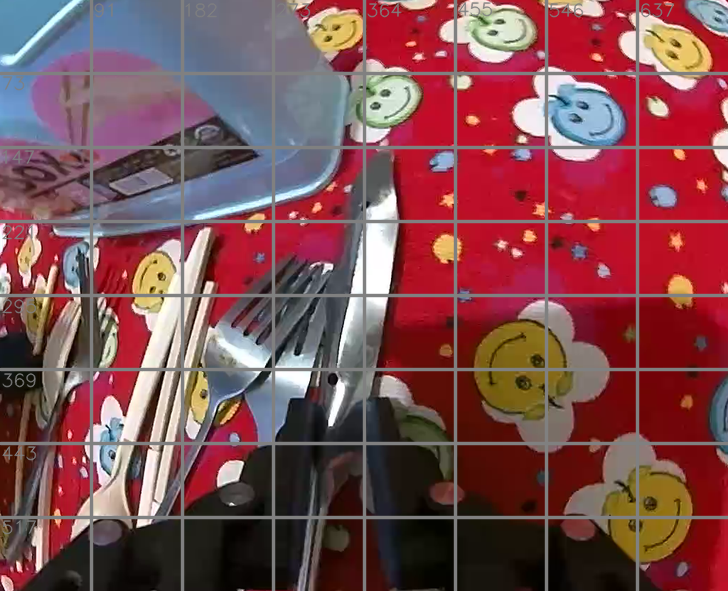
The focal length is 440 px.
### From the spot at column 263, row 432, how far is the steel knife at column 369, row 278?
about 6.0 cm

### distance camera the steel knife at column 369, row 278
about 13.3 cm

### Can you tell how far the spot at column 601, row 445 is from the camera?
about 10.1 cm

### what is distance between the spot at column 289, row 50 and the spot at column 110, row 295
about 13.6 cm

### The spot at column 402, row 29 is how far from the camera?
about 16.3 cm

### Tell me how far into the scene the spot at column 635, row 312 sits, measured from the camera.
about 10.8 cm

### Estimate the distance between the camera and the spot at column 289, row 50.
about 12.3 cm

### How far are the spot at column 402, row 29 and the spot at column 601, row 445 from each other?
about 17.3 cm

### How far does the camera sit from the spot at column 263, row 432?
about 13.3 cm

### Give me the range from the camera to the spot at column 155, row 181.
about 14.0 cm

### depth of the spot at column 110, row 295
about 17.9 cm

